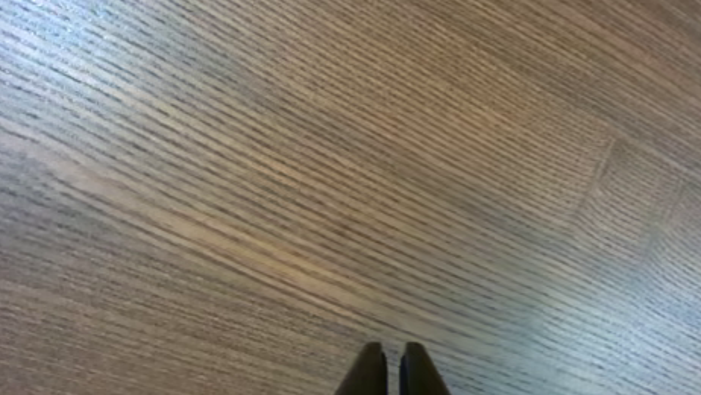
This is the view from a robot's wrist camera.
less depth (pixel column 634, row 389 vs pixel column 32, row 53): Pixel column 32, row 53.
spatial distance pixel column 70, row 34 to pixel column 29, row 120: 2.6 cm.
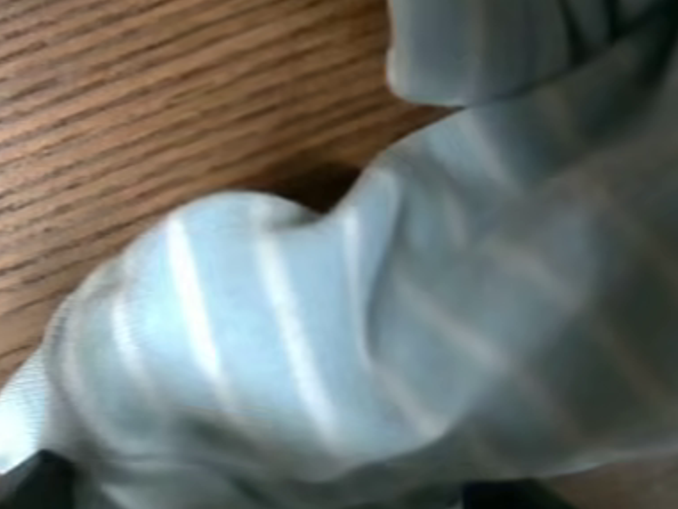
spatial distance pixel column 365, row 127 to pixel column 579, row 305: 4.0 cm.
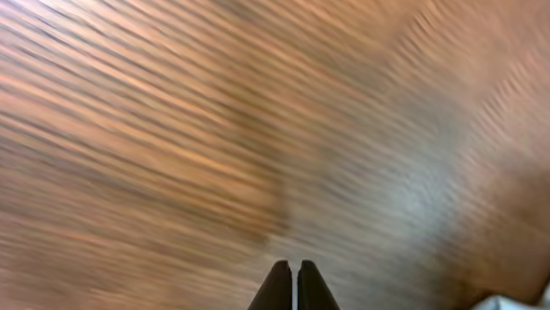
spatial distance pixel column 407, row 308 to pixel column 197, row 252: 7.9 cm.
